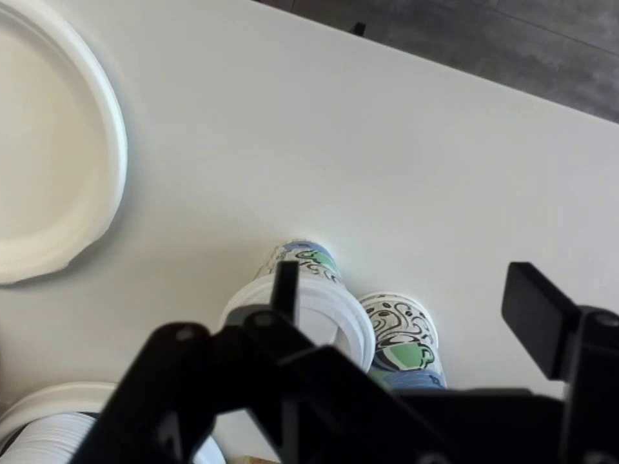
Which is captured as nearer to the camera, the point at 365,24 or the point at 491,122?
the point at 491,122

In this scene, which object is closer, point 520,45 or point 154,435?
point 154,435

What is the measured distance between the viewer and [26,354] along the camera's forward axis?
1.386 ft

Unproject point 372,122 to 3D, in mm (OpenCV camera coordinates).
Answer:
(47, -83, 356)

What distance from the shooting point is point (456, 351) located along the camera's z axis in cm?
42.1

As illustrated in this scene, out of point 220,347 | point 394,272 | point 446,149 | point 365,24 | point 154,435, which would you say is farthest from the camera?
point 365,24

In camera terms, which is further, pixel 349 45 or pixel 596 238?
pixel 596 238

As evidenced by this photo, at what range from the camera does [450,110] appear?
0.354 metres

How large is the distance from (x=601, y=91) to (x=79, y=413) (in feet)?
4.238

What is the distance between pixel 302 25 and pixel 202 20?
0.070m

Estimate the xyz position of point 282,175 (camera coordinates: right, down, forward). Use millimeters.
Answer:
(-21, -44, 369)

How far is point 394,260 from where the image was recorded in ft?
1.288

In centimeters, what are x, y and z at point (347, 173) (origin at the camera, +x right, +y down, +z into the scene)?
(2.9, -4.6, 36.9)

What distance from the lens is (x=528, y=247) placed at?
0.388 m

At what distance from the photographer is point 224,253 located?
0.390 meters

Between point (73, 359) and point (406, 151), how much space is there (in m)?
0.341

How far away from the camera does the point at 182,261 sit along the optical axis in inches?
15.47

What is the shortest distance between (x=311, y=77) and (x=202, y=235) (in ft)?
0.494

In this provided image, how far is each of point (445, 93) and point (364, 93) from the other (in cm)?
6.0

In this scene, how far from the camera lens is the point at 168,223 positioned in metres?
0.382

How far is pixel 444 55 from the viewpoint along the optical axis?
1.134m

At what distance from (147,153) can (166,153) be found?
1.4cm

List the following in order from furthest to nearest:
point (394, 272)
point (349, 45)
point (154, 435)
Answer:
point (394, 272), point (349, 45), point (154, 435)
